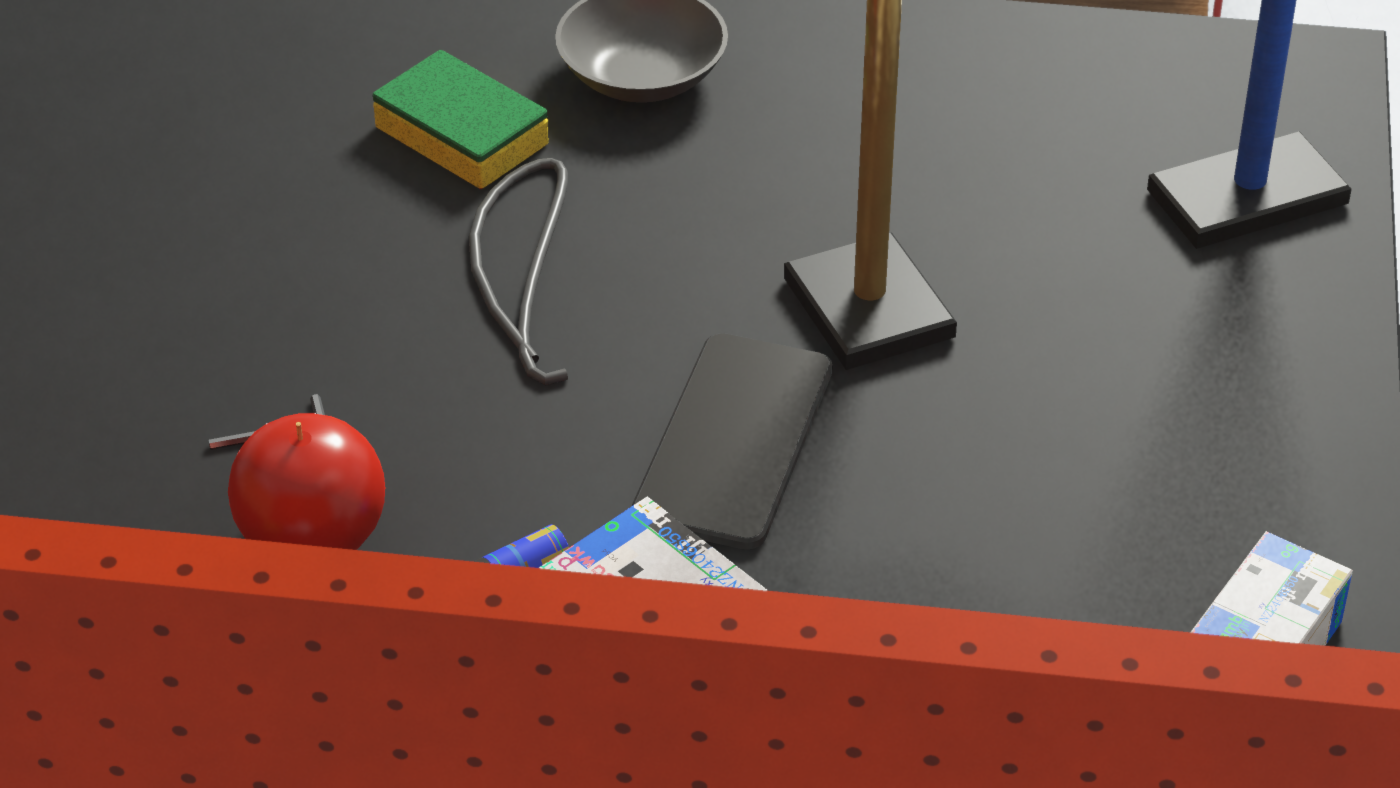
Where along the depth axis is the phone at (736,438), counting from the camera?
Roughly 159 centimeters
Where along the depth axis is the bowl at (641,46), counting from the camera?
Roughly 184 centimeters
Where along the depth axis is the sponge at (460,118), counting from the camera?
Roughly 175 centimeters
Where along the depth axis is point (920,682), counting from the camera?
Roughly 82 centimeters
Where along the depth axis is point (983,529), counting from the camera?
Roughly 155 centimeters
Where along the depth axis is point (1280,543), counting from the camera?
Roughly 149 centimeters
